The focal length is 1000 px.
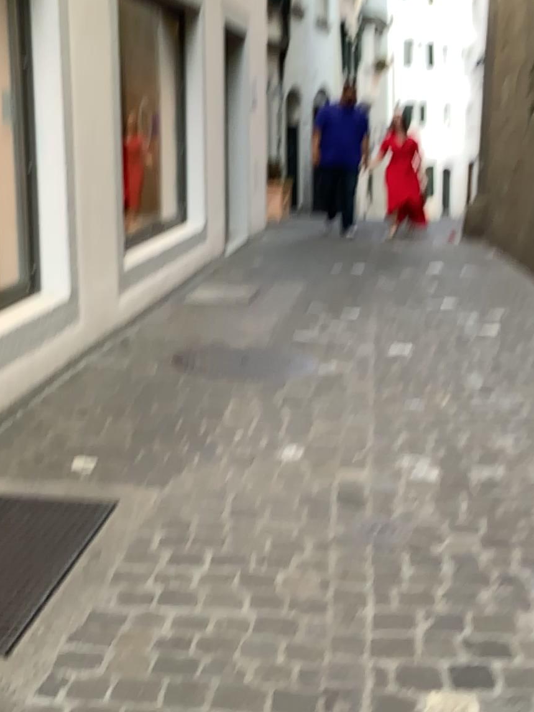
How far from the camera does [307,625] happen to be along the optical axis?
2.51 m

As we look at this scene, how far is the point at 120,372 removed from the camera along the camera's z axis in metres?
4.71

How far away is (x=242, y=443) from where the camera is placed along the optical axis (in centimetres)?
384

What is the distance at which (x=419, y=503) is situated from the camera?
325cm

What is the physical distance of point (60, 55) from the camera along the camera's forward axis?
4448mm

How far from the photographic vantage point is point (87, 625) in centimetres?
250

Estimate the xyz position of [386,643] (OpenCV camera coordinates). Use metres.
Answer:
(0.28, 0.67, 2.42)

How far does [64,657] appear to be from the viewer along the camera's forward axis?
2.35 m

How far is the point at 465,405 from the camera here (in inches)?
164

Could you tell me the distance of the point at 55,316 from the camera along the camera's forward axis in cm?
452

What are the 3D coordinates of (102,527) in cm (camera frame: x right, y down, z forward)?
(-50, 51, 306)

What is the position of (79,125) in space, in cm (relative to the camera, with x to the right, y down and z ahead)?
(-89, -109, 463)
